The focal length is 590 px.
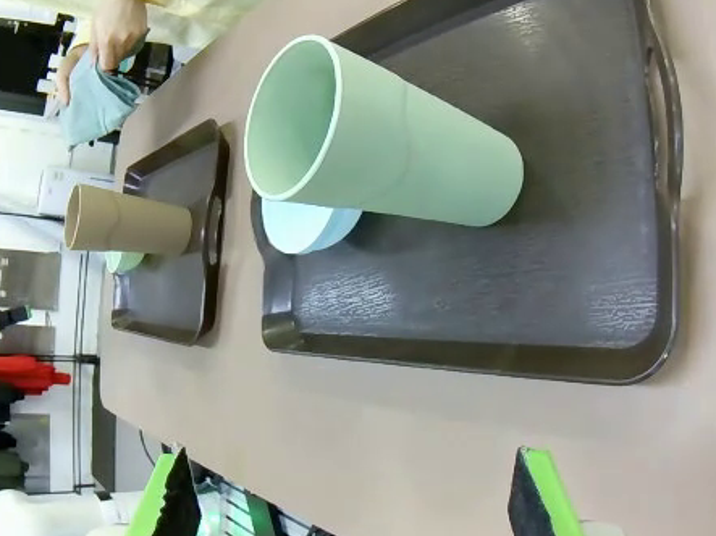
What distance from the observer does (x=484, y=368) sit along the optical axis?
34.5 cm

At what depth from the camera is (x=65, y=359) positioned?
350.3 centimetres

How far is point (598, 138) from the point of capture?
0.328 meters

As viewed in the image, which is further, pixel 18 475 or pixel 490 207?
pixel 18 475

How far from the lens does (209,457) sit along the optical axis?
0.673m

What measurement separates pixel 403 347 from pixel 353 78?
0.718 feet

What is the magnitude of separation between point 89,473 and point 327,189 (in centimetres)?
404.3

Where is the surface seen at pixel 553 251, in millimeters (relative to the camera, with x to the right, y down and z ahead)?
(120, -11, 346)

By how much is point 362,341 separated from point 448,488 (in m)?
0.135

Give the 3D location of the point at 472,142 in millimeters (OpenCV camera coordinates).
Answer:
(66, -72, 327)

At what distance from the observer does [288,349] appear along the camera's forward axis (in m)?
0.515

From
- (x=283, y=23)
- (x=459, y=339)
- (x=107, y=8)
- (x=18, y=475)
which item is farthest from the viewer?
(x=18, y=475)

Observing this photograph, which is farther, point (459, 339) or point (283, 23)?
point (283, 23)

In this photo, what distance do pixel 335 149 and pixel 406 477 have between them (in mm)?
270

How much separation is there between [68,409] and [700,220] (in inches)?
156.70

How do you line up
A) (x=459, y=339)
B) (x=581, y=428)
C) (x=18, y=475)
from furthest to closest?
(x=18, y=475), (x=459, y=339), (x=581, y=428)

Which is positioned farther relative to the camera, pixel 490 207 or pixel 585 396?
pixel 490 207

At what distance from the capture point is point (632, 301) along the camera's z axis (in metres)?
0.303

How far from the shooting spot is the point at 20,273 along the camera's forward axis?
3306 millimetres

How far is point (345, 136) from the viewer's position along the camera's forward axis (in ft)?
0.860

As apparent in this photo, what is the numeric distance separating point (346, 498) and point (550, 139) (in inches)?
12.98

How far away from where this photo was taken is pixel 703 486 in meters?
0.256

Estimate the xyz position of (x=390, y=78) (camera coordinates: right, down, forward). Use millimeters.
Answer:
(17, -96, 287)
